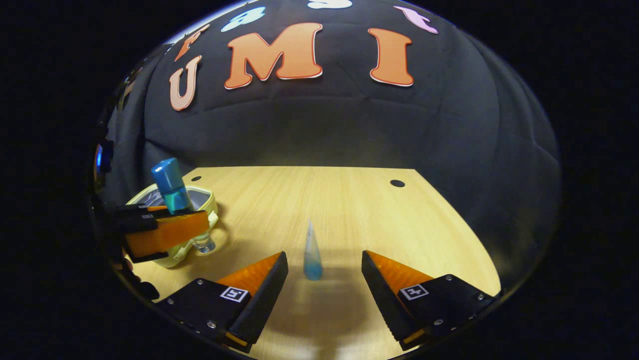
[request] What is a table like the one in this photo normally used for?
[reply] A table is normally used for putting things on, such as while working or eating.
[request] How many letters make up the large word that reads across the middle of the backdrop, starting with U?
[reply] There are three letters in that word.
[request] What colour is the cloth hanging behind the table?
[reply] The cloth behind the table is black.
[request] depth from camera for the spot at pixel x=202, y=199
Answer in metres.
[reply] 0.374 m
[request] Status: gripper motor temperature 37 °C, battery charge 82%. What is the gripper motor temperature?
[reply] The gripper motor temperature is 37 °C.
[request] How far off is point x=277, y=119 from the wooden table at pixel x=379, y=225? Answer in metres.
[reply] 0.520 m
